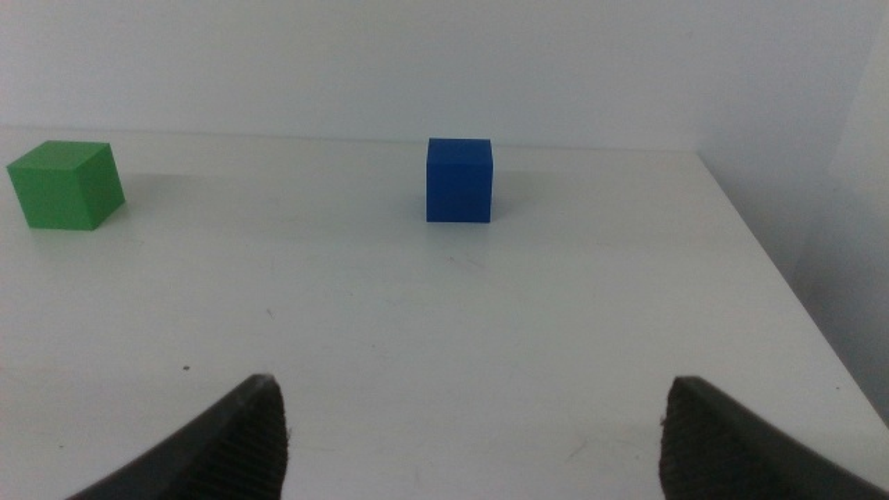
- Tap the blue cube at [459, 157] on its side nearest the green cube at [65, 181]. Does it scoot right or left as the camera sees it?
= right
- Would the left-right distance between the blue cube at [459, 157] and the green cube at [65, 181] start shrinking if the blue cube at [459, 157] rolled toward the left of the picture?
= yes
